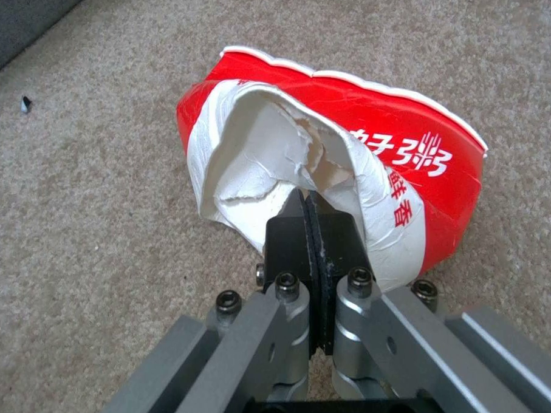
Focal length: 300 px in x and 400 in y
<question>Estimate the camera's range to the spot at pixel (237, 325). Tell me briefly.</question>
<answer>The depth of the spot at pixel (237, 325) is 3.0 in.</answer>
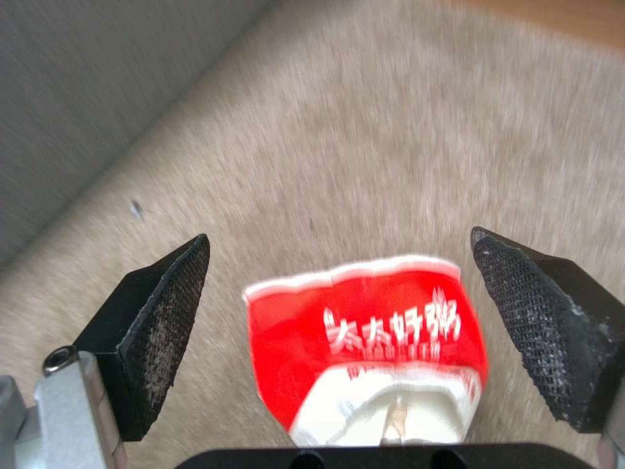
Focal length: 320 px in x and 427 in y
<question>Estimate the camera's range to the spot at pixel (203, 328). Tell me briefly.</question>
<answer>The depth of the spot at pixel (203, 328) is 10.6 in.</answer>
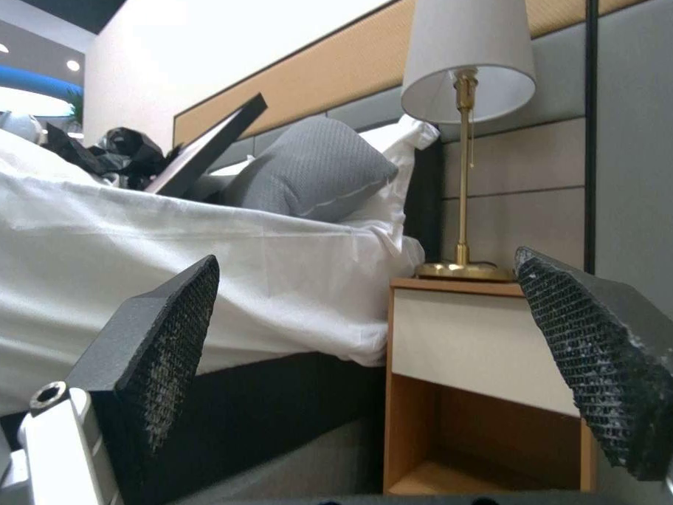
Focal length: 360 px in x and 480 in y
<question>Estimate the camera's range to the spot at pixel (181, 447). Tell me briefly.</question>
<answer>The depth of the spot at pixel (181, 447) is 16.8 in.</answer>
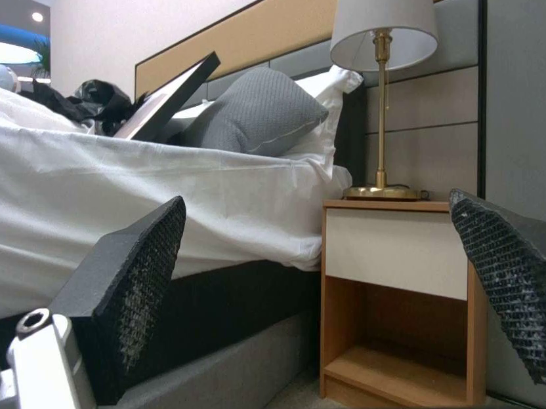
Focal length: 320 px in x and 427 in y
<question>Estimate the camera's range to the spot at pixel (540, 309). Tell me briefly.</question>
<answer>The depth of the spot at pixel (540, 309) is 3.0 in.</answer>
